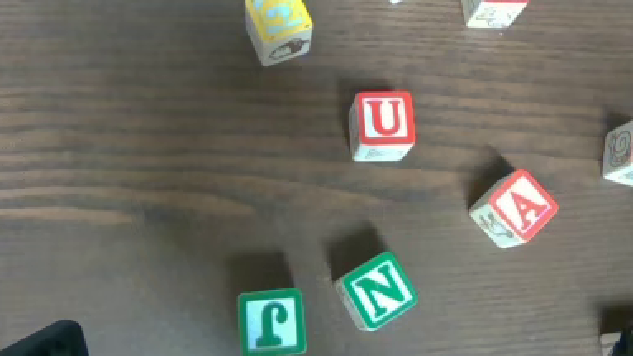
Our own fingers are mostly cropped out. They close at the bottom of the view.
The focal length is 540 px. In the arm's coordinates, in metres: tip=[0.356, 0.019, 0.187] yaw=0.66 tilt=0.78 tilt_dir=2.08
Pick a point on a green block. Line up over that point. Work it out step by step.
Green block: pixel (270, 308)
Going straight down, the gripper lands at: (291, 344)
Gap right in the image ≈ -0.010 m
Gap up in the image ≈ 0.015 m
Image right, in the arm's axes = (cos(yaw), sin(yaw)) = (cos(0.66), sin(0.66)) = (0.790, 0.613)
Image up, in the arm's axes = (-sin(yaw), cos(yaw)) = (-0.613, 0.790)
Move = gap right · image right + gap up · image up = -0.010 · (0.790, 0.613) + 0.015 · (-0.613, 0.790) = (-0.017, 0.006) m
New position = tip + move = (0.356, 0.019) + (-0.017, 0.006) = (0.339, 0.025) m
Distance to move = √((-0.017)² + 0.006²) = 0.018 m
Lined up already (within 0.02 m)? 0.018 < 0.02, so yes
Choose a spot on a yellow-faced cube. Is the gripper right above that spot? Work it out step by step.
Yellow-faced cube: pixel (278, 14)
Going straight down, the gripper lands at: (291, 344)
Gap right in the image ≈ -0.014 m
Gap up in the image ≈ 0.171 m
Image right, in the arm's axes = (cos(yaw), sin(yaw)) = (cos(0.66), sin(0.66)) = (0.790, 0.613)
Image up, in the arm's axes = (-sin(yaw), cos(yaw)) = (-0.613, 0.790)
Move = gap right · image right + gap up · image up = -0.014 · (0.790, 0.613) + 0.171 · (-0.613, 0.790) = (-0.116, 0.127) m
New position = tip + move = (0.356, 0.019) + (-0.116, 0.127) = (0.240, 0.146) m
Distance to move = √((-0.116)² + 0.127²) = 0.172 m
Lined up (within 0.02 m)? 0.172 ≥ 0.02, so no
